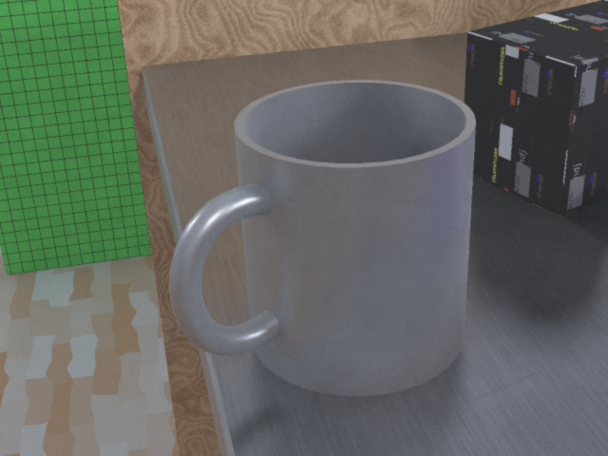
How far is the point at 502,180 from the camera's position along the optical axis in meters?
0.440

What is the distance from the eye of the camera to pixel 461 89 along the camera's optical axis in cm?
57.4

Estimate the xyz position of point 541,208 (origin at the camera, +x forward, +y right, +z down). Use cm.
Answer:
(42.2, 11.3, -0.9)

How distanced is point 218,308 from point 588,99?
0.185m

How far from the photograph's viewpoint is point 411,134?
0.334 m

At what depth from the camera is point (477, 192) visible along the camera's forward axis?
0.441m

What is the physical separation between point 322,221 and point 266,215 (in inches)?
0.84

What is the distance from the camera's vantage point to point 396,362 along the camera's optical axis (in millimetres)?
300

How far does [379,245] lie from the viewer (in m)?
0.277

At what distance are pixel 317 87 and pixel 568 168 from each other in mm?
137

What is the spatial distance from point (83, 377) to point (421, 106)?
1.261 metres

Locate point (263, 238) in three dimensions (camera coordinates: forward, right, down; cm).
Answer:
(29.3, -1.3, 0.4)

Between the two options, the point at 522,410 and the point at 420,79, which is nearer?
the point at 522,410

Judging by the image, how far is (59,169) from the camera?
171.2cm

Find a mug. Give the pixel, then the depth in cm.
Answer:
(343, 237), 27.6 cm

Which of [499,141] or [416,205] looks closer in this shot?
[416,205]

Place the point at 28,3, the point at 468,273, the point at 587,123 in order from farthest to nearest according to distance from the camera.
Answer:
the point at 28,3
the point at 587,123
the point at 468,273

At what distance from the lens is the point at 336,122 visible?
0.340m
